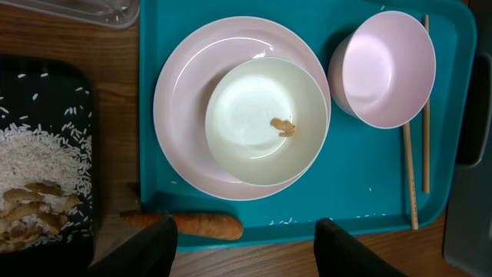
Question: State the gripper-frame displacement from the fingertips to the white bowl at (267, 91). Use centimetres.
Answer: right 2.2, up 0.0 and forward 19.2

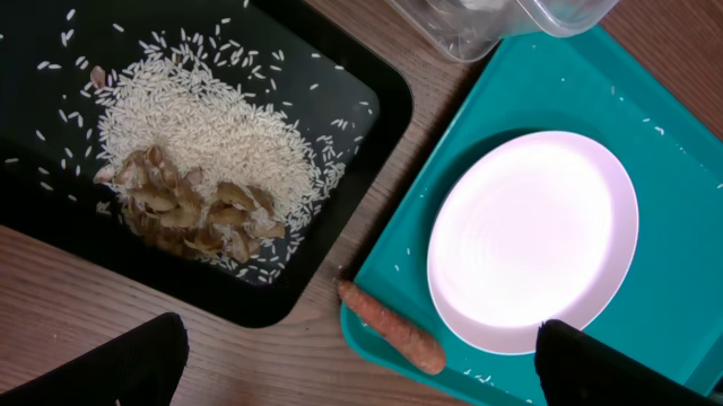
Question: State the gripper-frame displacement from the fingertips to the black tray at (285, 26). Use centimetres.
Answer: left 4.9, up 7.1 and forward 18.9

